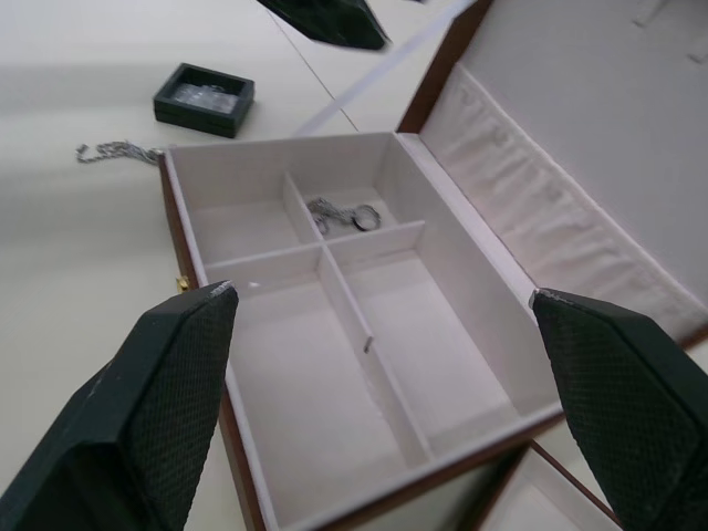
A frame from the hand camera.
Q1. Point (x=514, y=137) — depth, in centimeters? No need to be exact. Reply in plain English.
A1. Looking through the camera, point (x=514, y=137) is about 27 cm away.

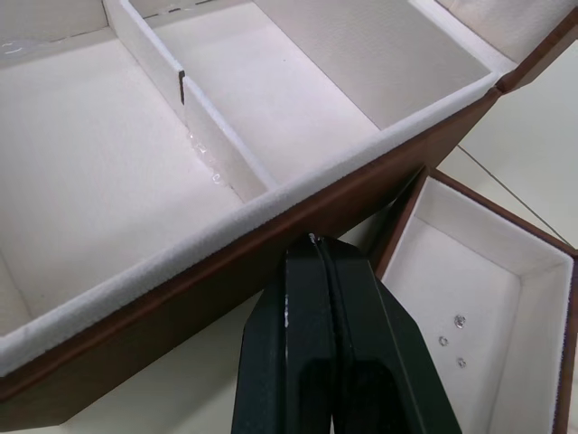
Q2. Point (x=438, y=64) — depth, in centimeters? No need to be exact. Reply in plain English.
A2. Looking through the camera, point (x=438, y=64) is about 14 cm away.

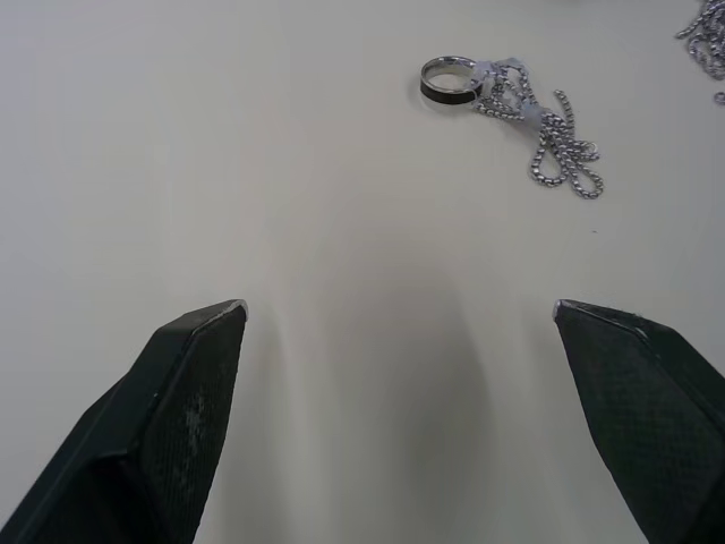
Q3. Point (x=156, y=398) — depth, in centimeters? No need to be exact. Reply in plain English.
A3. Looking through the camera, point (x=156, y=398) is about 6 cm away.

